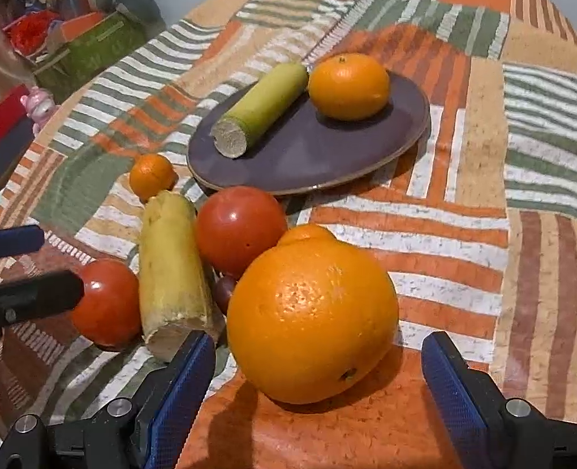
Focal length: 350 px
Operator: please estimate depth for the point at column 151, row 374
Robot: 3.4 inches from the camera.
Operator: Please estimate how far the point at column 421, row 81 lies from the point at column 556, row 224.
Robot: Roughly 7.3 inches.
Operator: how far away is the point at column 421, row 81 from the camera in this shot
Robot: About 11.1 inches from the camera.
Operator: The point at column 556, row 224 is how far from the camera?
Robot: About 6.2 inches.
Operator: What's the z-distance of the point at column 511, row 55 from the camera?
Robot: 13.3 inches or so.
